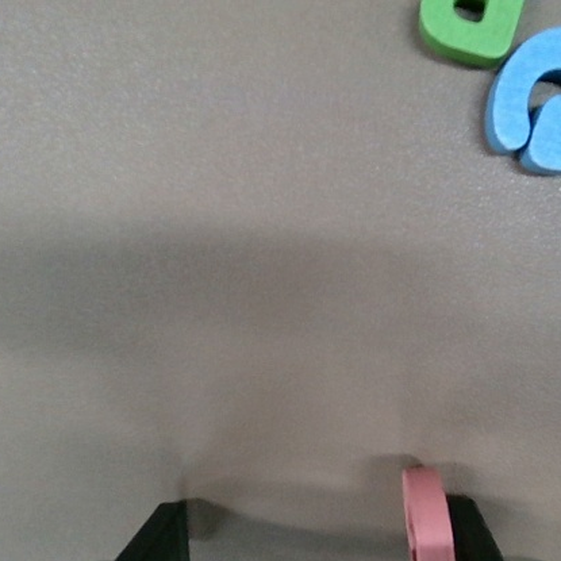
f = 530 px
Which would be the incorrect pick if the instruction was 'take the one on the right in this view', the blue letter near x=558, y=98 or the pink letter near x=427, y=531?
the pink letter
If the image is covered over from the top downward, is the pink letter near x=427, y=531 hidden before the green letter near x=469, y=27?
no
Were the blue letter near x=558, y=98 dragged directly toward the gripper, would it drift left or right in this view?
left
